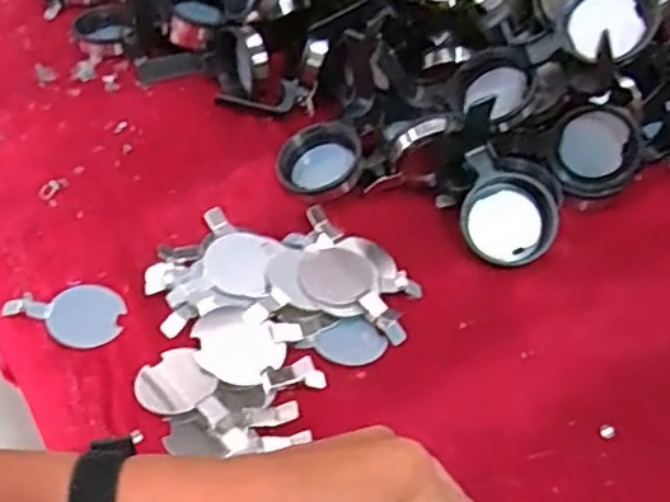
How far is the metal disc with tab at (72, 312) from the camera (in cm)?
51.0
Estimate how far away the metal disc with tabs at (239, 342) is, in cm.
49.7
